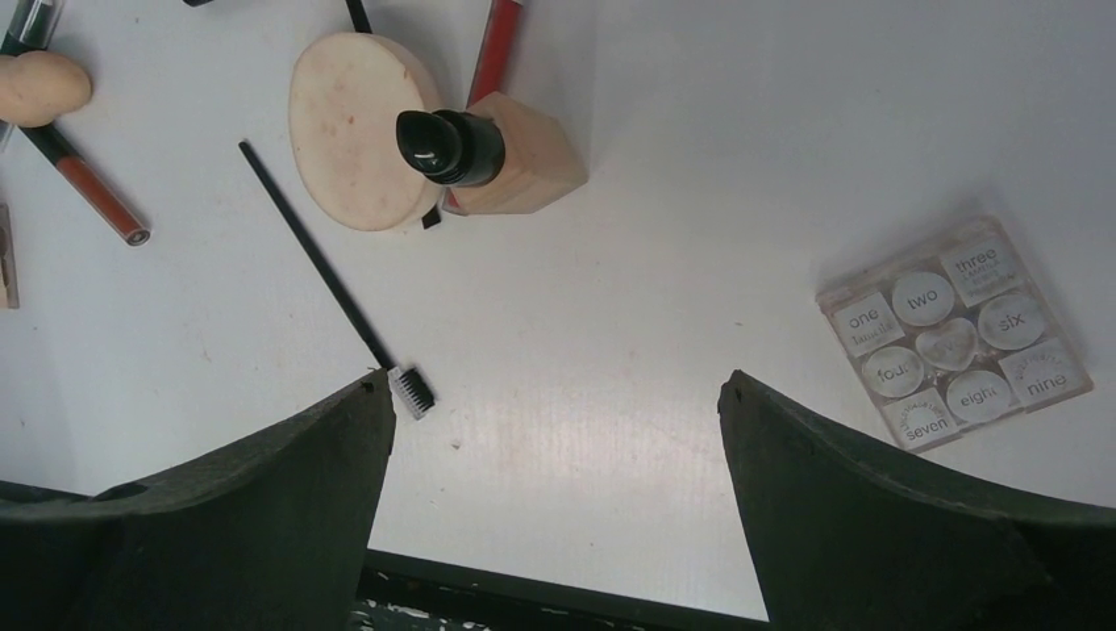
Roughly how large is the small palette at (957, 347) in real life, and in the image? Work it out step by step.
Physical size ~ 6.9 cm
Endpoints: (908, 250), (994, 419)
Apparent size = sqrt((994 - 908)**2 + (419 - 250)**2) = 190 px
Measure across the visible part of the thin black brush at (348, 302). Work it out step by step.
Physical size ~ 15.0 cm
Endpoints: (260, 183), (427, 410)
Apparent size = sqrt((427 - 260)**2 + (410 - 183)**2) = 282 px
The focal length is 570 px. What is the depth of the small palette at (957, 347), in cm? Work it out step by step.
Distance from the camera = focal length * physical size / apparent size = 570 * 6.9 / 190 = 20.7 cm
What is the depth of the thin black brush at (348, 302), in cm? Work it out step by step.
Distance from the camera = focal length * physical size / apparent size = 570 * 15.0 / 282 = 30.3 cm
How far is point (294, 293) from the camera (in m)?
0.31
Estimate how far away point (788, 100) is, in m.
0.22
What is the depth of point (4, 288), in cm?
37.9
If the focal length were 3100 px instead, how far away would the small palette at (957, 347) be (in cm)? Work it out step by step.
Distance from the camera = focal length * physical size / apparent size = 3100 * 6.9 / 190 = 112.6 cm
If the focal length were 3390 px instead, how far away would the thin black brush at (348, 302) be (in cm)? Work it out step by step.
Distance from the camera = focal length * physical size / apparent size = 3390 * 15.0 / 282 = 180.3 cm
